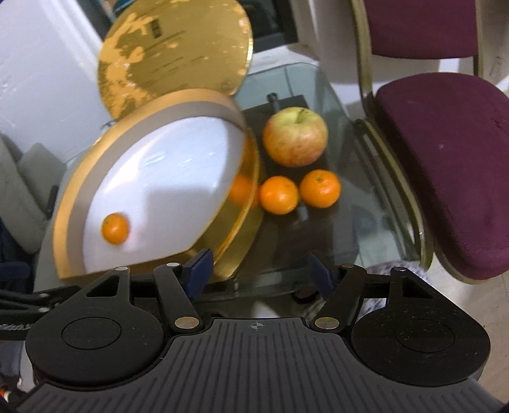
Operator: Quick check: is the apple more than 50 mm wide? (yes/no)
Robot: yes
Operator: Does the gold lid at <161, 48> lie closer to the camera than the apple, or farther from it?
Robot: farther
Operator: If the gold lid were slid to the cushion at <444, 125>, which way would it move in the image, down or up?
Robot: down
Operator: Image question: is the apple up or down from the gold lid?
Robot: down
